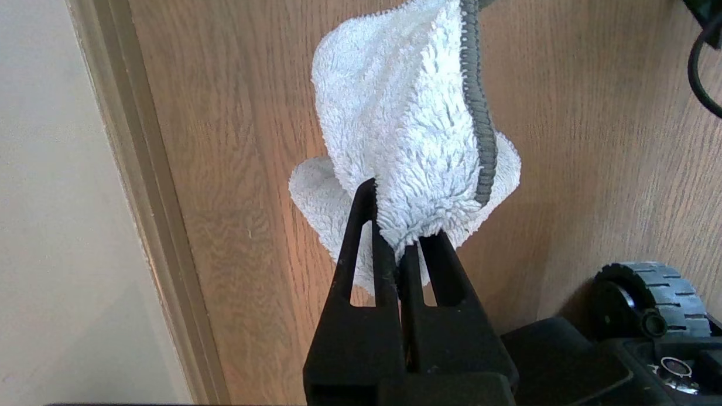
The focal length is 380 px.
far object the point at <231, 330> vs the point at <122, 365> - the point at <231, 330>
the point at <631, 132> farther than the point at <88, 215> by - 8.2 cm
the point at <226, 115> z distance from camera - 44.7 cm
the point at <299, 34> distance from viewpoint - 41.5 cm
